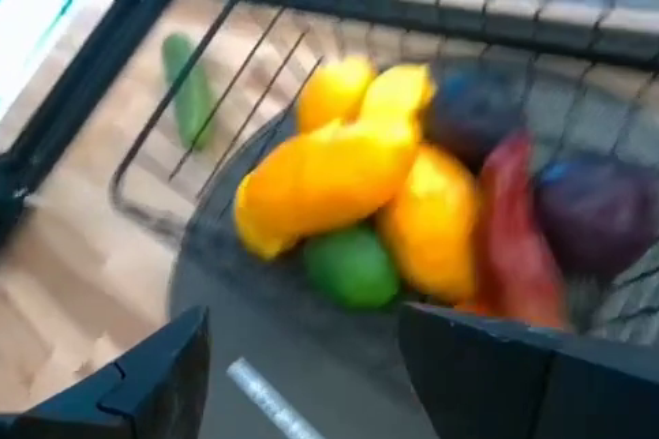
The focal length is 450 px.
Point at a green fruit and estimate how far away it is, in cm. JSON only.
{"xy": [351, 266], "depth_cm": 27.2}
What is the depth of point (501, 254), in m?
0.226
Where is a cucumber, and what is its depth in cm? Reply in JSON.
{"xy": [184, 89], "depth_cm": 43.4}
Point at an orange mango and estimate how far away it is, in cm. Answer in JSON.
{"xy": [333, 184], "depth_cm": 26.1}
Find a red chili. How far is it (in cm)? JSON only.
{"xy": [510, 233], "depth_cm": 22.7}
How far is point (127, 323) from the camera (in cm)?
39.9
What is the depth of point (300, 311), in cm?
33.0
